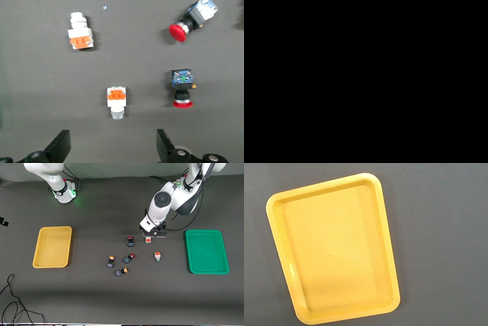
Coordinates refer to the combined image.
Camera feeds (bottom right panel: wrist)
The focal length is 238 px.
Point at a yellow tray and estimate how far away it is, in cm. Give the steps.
Pixel: (282, 206)
Edge pixels: (320, 183), (347, 319)
Size in the image = sqrt((347 - 320)^2 + (319 - 183)^2) = 139 px
Physical size: about 33.4 cm
Distance from the camera = focal length * physical size / size in the image = 238 * 33.4 / 139 = 57.2 cm
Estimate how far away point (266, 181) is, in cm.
55.6
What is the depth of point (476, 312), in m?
0.593
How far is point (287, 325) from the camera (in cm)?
65.0
